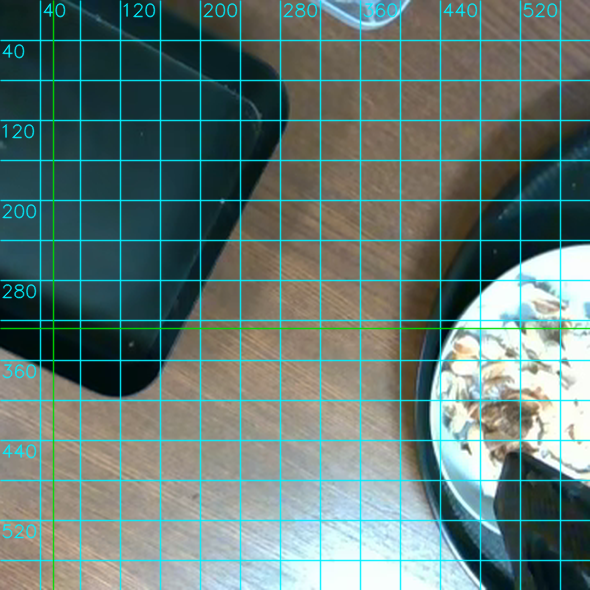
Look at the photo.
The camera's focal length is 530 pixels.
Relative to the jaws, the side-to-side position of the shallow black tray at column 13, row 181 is 5.2 inches to the left.
